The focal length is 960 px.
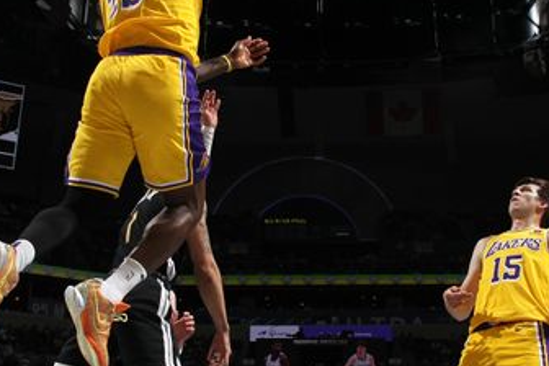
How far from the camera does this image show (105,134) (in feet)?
14.2

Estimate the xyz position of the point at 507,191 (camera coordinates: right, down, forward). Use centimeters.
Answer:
(879, 34, 3602)

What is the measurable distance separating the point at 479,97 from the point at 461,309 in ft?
92.4

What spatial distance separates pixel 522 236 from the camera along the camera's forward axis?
5.36m

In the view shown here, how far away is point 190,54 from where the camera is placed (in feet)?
14.6

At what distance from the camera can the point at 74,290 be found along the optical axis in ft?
13.2

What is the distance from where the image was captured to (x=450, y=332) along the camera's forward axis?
33.9 m

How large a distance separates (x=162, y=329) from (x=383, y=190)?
31.6 meters

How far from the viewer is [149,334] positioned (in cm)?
489

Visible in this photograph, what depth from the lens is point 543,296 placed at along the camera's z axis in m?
5.15

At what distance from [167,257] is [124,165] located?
17.9 inches

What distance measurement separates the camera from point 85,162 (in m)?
4.33

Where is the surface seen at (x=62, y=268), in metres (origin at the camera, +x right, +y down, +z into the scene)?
(-7.36, 2.99, 34.00)

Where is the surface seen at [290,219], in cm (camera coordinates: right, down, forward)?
(59, 137, 3599)

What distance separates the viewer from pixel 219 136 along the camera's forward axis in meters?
35.0
